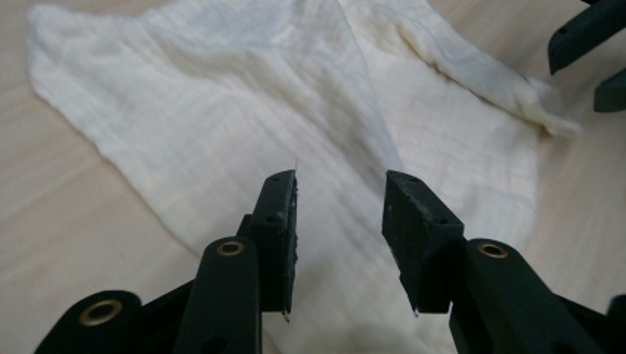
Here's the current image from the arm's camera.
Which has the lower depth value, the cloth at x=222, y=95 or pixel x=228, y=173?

pixel x=228, y=173

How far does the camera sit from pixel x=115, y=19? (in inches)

9 in

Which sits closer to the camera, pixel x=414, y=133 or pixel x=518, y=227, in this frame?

pixel x=518, y=227

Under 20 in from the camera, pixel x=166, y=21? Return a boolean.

true

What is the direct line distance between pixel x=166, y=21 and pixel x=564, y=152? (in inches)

11 in

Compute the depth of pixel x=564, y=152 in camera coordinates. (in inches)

8 in

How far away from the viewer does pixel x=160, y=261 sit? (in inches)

6 in

